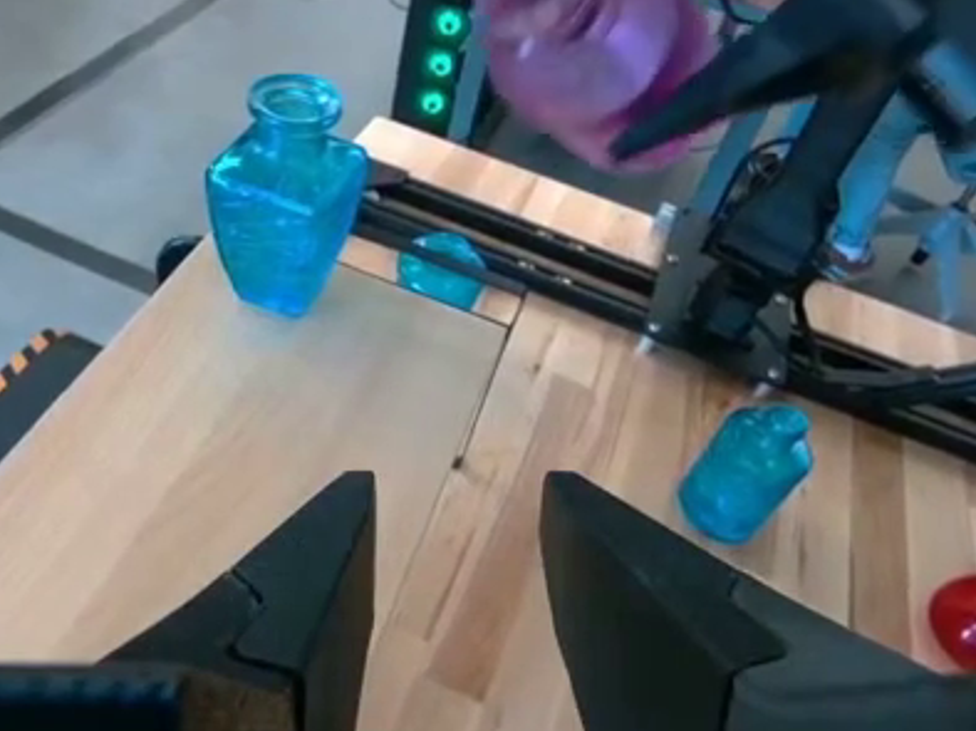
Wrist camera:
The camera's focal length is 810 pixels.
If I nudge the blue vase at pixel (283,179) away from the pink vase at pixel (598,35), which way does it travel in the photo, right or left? left
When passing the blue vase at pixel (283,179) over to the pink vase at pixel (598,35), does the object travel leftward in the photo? no
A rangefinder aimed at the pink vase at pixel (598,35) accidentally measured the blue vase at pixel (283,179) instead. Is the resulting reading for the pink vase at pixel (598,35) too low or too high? too high
